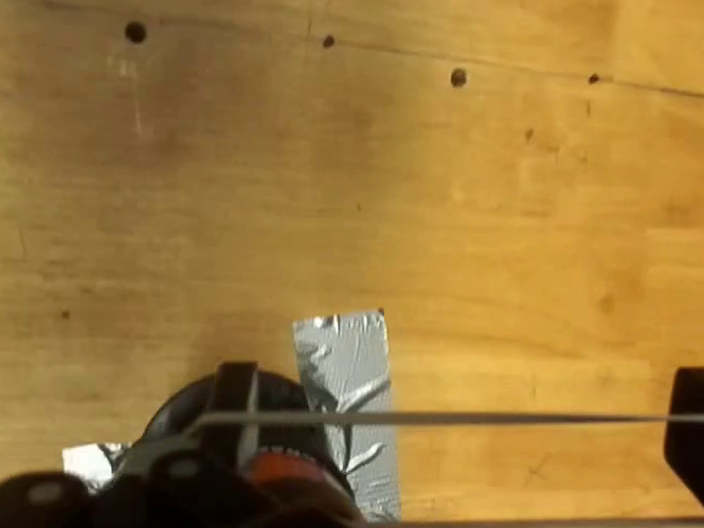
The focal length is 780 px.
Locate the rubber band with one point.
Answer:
(519, 417)

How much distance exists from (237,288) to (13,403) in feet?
0.375

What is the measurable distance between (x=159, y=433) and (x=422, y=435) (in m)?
0.137

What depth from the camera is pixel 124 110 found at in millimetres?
348

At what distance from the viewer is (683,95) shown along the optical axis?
0.434 meters

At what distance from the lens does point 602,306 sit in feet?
1.422

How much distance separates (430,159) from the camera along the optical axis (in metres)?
0.395

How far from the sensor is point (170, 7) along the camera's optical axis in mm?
350

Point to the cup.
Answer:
(287,470)

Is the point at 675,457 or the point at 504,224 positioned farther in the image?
the point at 504,224

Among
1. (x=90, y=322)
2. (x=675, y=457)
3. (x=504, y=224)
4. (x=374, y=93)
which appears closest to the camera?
(x=675, y=457)

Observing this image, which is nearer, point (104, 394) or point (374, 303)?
point (104, 394)

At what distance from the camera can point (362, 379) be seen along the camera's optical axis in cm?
39.4

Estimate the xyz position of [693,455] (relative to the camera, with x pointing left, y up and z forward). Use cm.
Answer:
(-6.6, -3.7, 15.3)

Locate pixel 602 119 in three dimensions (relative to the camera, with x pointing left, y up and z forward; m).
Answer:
(-0.133, 0.077, 0.421)

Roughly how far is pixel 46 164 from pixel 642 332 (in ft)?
1.070

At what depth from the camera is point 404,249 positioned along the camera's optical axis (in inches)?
15.57

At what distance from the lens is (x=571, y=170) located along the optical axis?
1.375 feet

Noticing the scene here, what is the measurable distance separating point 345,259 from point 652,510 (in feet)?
0.791
